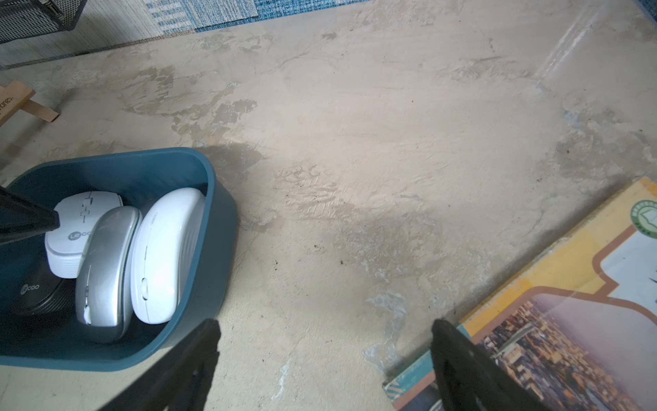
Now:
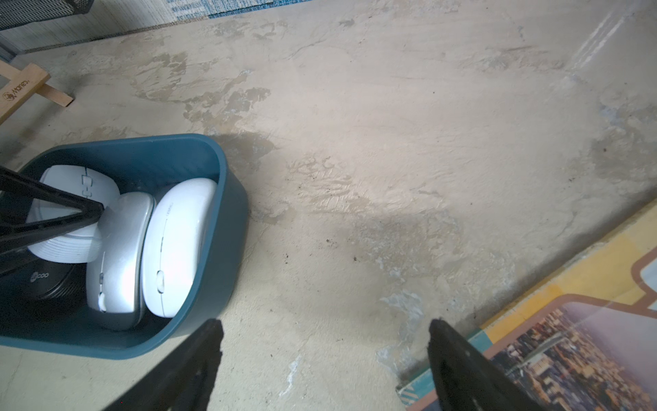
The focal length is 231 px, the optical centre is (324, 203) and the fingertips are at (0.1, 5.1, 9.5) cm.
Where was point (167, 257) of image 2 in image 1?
[151, 265]
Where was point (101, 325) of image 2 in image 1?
[88, 339]
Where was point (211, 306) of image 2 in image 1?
[202, 314]
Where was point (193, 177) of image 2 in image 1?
[179, 187]
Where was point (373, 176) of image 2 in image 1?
[357, 183]
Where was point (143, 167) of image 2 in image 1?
[131, 181]
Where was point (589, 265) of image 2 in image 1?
[555, 259]
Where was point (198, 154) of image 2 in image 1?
[186, 166]
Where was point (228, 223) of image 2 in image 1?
[216, 232]
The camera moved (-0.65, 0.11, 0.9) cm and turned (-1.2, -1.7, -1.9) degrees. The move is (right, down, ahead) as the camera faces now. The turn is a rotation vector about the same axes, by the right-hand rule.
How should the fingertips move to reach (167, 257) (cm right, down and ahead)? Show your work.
In image 1: (151, 265)
Lens distortion: small
With the camera's turn undone = (151, 265) rotated by (1.2, 1.7, 1.9) degrees = (160, 253)
Shift in x = 160 - 167 = -7 px, too small to triangulate
Estimated depth ~ 18.0 cm
Right of the camera ~ -12.3 cm
Down from the camera ~ 3.9 cm
Offset = (right, down, depth) - fingertips = (-12.3, 3.9, 18.0) - (0.1, 5.1, 9.5) = (-12.4, -1.2, 8.5) cm
If I closed now, would that point be between the fingertips? no
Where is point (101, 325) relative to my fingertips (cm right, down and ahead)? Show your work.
In image 1: (88, 339)
Lens distortion: small
With the camera's turn undone = (88, 339) rotated by (1.2, 1.7, 1.9) degrees = (100, 321)
Shift in y = 321 - 325 = -4 px, too small to triangulate
Estimated depth ~ 20.1 cm
Right of the camera ~ -19.5 cm
Down from the camera ~ 9.9 cm
Offset = (right, down, depth) - fingertips = (-19.5, 9.9, 20.1) - (0.1, 5.1, 9.5) = (-19.6, 4.8, 10.6) cm
If I closed now, would that point be between the fingertips? no
